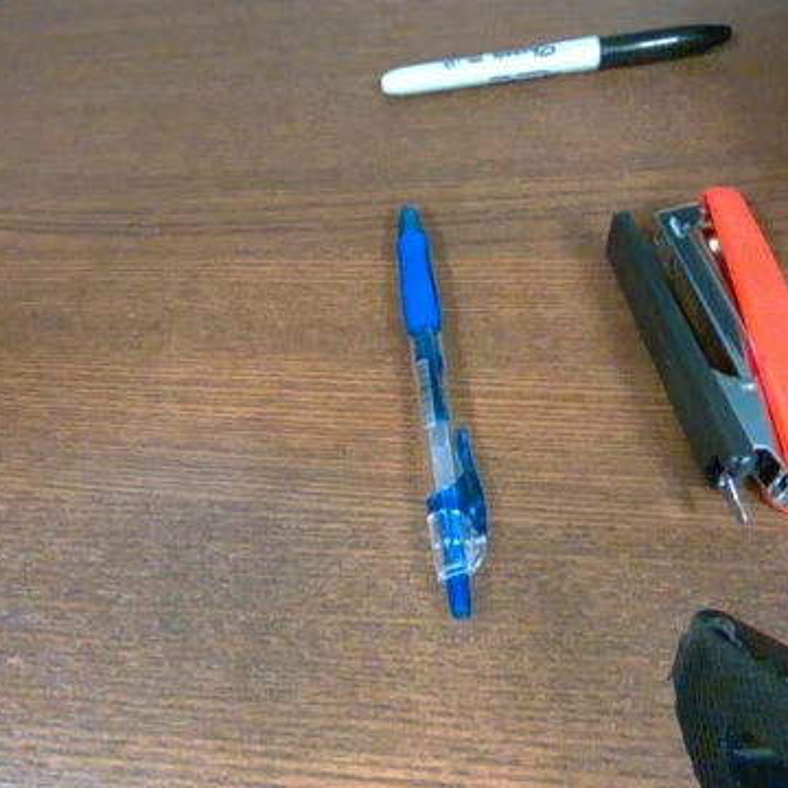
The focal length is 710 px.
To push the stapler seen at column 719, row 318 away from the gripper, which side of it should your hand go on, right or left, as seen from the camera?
left

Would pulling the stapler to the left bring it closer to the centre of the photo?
yes

